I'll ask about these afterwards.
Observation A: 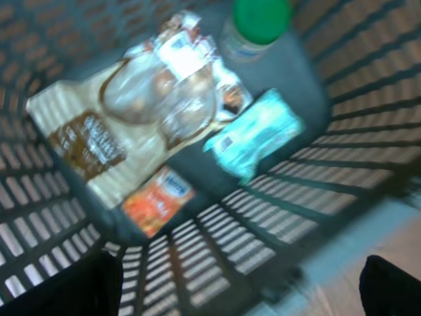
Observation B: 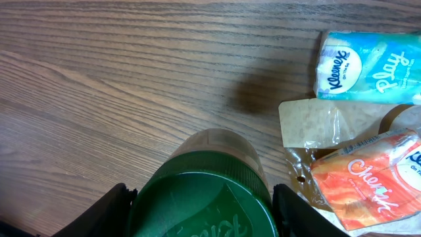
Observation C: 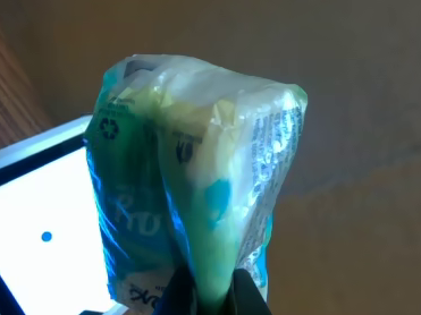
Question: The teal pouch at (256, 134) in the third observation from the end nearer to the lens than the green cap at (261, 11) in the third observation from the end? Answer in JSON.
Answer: {"answer": false}

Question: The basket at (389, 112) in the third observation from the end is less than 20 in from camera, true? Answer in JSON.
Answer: {"answer": true}

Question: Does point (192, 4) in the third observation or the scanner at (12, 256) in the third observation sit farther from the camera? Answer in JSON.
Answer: {"answer": "point (192, 4) in the third observation"}

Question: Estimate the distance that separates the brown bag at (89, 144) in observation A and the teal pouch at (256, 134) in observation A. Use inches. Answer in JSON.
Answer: {"answer_in": 8.0}

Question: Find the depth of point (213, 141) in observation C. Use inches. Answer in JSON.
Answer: {"answer_in": 2.9}

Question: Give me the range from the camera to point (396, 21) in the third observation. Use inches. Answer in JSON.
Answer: {"answer_in": 7.0}

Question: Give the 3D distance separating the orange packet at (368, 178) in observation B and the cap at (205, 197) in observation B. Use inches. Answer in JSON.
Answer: {"answer_in": 5.4}

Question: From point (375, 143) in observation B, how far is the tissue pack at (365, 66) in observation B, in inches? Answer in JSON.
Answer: {"answer_in": 2.2}

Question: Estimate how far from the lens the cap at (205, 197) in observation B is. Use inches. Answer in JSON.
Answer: {"answer_in": 3.0}

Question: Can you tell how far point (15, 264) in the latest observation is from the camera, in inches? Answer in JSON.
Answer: {"answer_in": 5.5}

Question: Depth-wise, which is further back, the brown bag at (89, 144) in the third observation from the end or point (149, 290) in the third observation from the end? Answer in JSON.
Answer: {"answer": "brown bag at (89, 144) in the third observation from the end"}

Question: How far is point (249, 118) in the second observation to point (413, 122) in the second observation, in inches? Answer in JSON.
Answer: {"answer_in": 5.2}

